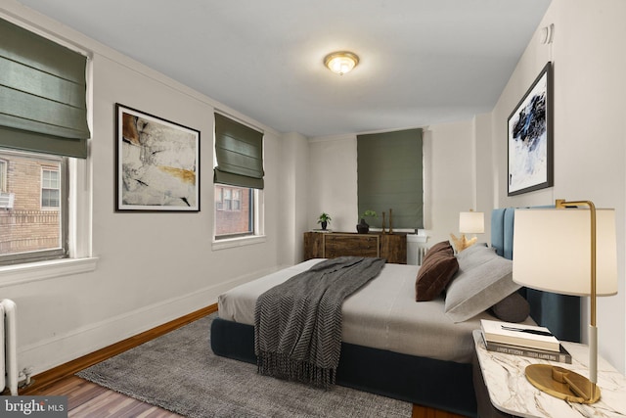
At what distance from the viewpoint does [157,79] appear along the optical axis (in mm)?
3004

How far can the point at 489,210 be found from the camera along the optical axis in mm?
4125

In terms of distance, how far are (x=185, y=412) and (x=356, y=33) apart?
2796 mm

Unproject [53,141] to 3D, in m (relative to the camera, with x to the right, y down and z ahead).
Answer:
(-1.89, -0.49, 2.19)

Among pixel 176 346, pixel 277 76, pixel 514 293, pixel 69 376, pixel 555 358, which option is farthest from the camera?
pixel 277 76

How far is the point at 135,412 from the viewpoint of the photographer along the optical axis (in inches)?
67.7

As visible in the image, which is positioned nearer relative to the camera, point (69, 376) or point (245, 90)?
point (69, 376)

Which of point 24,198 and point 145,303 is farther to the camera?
point 145,303

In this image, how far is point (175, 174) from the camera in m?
3.24

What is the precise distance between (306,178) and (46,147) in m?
3.90

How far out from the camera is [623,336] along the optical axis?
1.20 metres

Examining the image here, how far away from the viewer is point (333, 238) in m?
4.93

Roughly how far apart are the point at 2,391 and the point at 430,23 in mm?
3634

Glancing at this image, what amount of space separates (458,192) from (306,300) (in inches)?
142

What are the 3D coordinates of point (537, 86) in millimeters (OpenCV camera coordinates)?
(1623, -884, 2178)

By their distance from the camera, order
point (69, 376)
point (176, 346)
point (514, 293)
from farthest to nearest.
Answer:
point (176, 346)
point (69, 376)
point (514, 293)

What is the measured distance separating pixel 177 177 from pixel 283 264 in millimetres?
2516

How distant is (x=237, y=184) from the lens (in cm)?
420

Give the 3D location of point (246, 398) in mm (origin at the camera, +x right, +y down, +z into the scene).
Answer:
(-401, 1153, 1830)

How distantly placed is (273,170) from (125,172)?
259cm

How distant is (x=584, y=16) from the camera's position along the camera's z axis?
1547 millimetres

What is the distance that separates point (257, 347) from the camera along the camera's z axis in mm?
2070

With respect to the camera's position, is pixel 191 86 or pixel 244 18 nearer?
pixel 244 18
